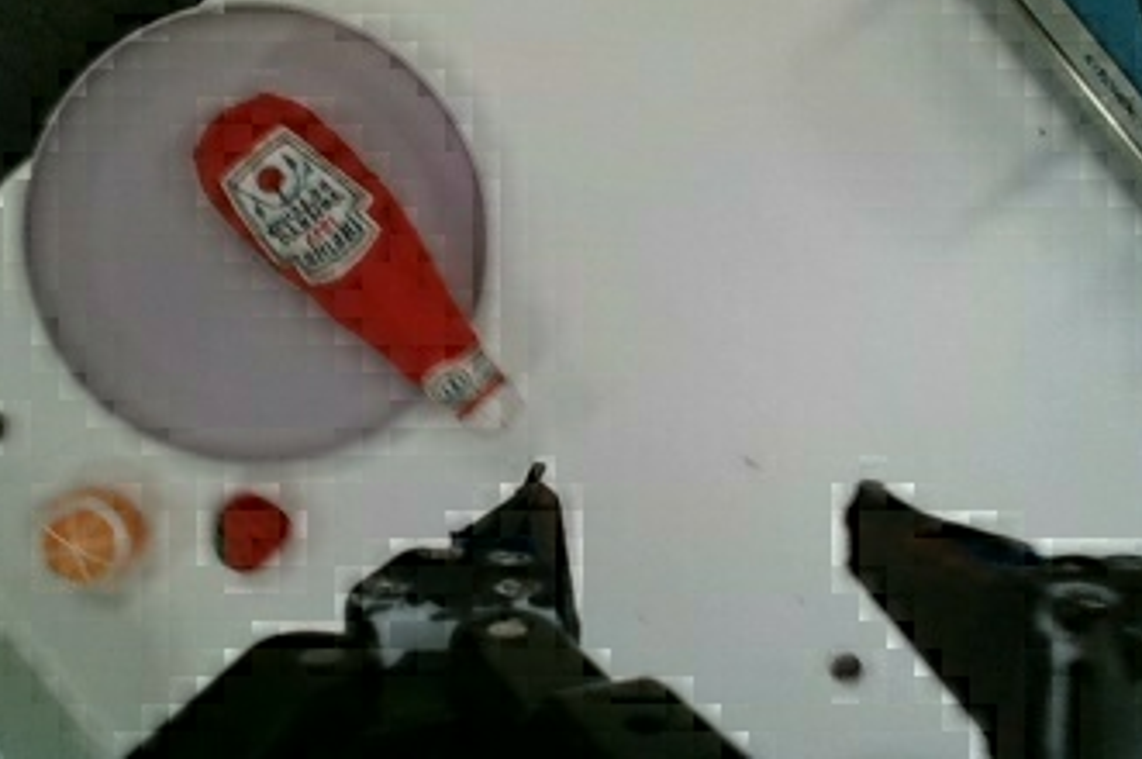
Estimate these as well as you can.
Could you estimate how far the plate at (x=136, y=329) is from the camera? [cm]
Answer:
roughly 56.4 cm
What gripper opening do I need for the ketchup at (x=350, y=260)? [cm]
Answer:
roughly 6.1 cm
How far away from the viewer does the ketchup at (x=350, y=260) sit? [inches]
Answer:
roughly 20.8 in
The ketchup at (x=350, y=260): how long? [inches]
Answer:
roughly 8.3 in
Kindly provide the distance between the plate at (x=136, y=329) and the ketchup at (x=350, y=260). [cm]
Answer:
roughly 12.8 cm
